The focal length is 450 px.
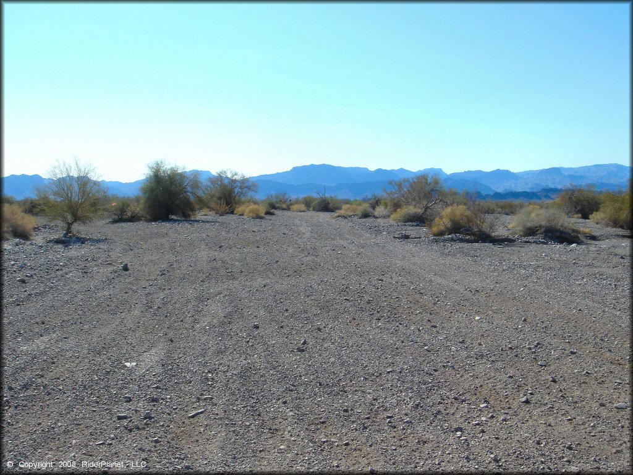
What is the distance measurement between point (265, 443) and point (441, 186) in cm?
3077

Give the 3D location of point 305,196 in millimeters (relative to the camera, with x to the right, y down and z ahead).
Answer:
(-1492, -5585, 62281)

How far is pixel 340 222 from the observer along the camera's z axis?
31.5m

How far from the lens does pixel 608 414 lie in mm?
4723

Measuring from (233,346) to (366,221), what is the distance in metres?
26.0

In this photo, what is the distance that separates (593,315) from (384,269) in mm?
5317

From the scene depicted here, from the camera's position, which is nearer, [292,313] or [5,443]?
[5,443]

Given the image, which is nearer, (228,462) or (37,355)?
(228,462)

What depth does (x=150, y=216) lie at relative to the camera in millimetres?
31547

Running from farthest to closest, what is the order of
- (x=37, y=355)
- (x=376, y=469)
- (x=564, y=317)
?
(x=564, y=317), (x=37, y=355), (x=376, y=469)

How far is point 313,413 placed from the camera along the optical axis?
187 inches

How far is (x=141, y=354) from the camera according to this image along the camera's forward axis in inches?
248

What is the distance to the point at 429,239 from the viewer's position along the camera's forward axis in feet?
64.8

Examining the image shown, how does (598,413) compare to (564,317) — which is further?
(564,317)

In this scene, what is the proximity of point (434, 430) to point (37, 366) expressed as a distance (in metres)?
4.96

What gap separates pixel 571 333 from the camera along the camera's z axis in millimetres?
7000

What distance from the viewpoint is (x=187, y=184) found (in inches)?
1318

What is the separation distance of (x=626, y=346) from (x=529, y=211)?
1819 centimetres

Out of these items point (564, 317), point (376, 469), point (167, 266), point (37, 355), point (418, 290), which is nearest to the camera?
point (376, 469)

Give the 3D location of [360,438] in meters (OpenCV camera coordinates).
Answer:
(0.42, 1.92, 4.31)

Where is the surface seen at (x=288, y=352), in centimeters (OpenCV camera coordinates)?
(-40, 163, 642)

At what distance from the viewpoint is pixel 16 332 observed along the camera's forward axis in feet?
23.3

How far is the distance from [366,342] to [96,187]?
60.7ft
